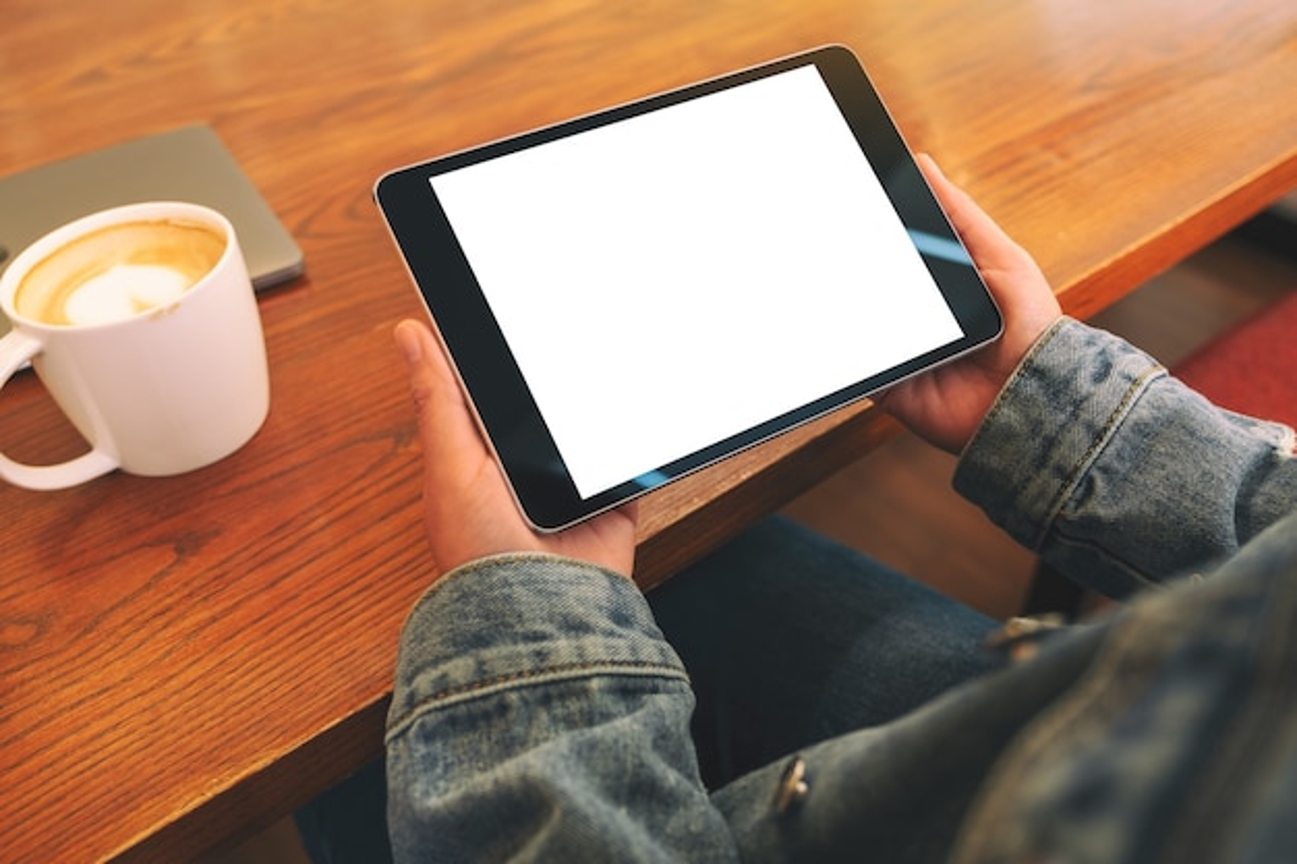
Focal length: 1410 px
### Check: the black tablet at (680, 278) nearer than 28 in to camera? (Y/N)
Y

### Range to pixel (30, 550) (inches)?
about 20.9 in

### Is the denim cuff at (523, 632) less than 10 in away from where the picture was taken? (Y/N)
N

